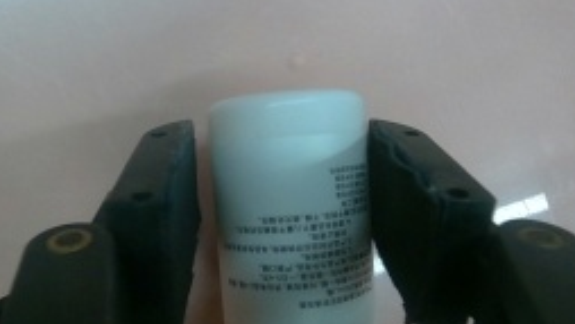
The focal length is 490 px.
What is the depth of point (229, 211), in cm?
9.4
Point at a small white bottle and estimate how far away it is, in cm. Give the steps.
Position in the image: (293, 250)
Opposite edges: (223, 280), (372, 275)
Apparent size = √((372 - 223)² + (280 - 275)²) = 149 px
Physical size ≈ 2.9 cm
Distance = focal length · physical size / apparent size = 490 · 2.9 / 149 = 9.5 cm
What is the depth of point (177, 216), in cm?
8.1
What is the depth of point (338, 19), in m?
0.113
